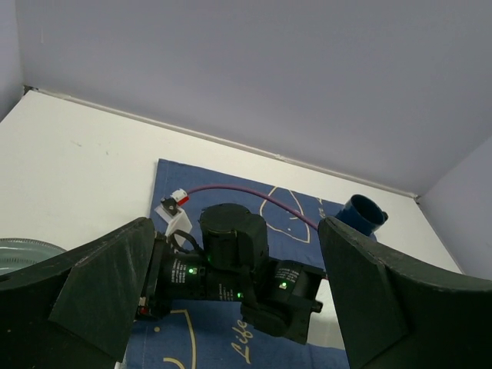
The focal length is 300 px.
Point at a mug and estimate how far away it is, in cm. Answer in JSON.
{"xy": [361, 213], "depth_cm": 68.7}
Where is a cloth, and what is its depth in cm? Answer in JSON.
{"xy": [204, 334], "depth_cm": 41.1}
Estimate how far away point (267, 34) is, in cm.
61.8
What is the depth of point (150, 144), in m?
0.650
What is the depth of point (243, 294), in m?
0.333
